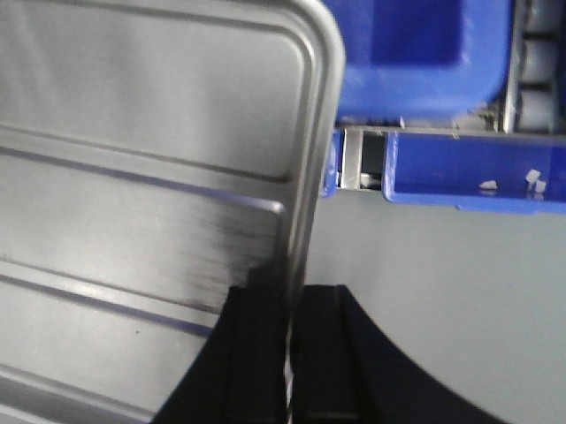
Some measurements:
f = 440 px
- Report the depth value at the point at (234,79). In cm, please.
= 11.4
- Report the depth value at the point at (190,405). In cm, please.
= 6.8
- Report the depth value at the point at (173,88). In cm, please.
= 11.7
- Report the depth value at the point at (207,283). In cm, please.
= 13.0
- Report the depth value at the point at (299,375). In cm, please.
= 7.9
